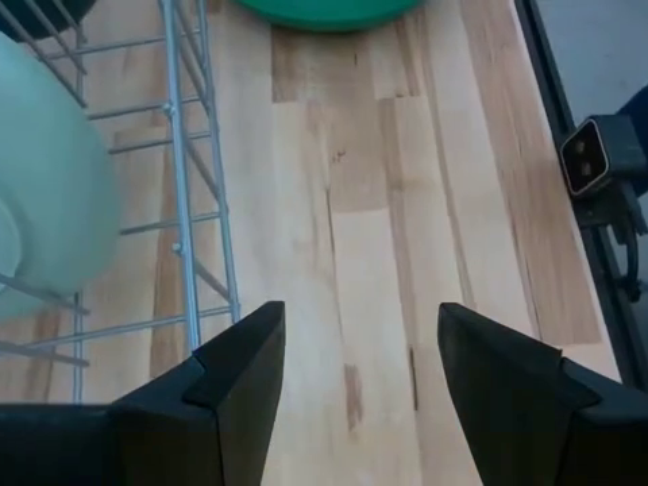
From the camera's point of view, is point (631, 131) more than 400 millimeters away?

No

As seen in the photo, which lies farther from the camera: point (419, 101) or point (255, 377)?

My answer is point (419, 101).

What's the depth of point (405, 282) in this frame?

Roughly 313 millimeters from the viewpoint.

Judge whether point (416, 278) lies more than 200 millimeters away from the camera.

Yes

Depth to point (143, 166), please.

Its depth is about 356 millimeters.

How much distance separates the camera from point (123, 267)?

The depth is 326 millimeters.

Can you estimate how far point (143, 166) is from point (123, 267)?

Roughly 86 millimeters.

